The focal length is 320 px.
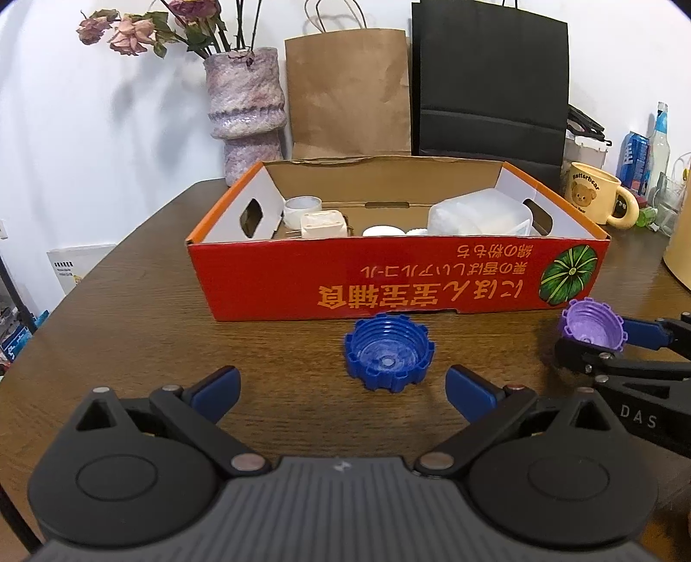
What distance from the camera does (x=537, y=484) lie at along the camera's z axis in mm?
45

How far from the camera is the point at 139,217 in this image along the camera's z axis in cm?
69.6

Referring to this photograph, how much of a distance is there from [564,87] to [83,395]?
70.6cm

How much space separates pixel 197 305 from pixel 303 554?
10.23 inches

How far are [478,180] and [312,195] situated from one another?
22.6 cm

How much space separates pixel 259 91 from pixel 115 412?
0.497 m

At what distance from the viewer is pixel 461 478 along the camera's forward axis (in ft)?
0.188

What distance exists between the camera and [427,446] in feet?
0.511

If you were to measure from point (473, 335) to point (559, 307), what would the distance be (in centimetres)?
9.7

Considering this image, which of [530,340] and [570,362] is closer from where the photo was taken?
[570,362]

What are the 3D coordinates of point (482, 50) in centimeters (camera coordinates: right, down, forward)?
(20.7, -35.6, 35.2)

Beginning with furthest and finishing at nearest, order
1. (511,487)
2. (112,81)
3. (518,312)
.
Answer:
(112,81)
(518,312)
(511,487)

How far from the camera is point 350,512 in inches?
1.79

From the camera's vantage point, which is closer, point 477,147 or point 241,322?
point 241,322

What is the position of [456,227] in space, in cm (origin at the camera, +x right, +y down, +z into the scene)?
(9.3, -5.1, 25.2)

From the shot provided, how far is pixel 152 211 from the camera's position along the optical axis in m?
0.686

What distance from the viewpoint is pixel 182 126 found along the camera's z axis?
56.1cm

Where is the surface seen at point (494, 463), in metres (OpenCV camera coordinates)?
(0.032, 0.037, 0.055)

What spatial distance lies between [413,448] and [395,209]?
0.321 metres

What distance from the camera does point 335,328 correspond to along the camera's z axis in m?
0.236

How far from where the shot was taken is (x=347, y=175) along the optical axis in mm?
398

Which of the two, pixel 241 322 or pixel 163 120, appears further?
pixel 163 120

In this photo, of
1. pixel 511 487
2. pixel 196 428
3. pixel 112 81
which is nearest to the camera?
pixel 511 487
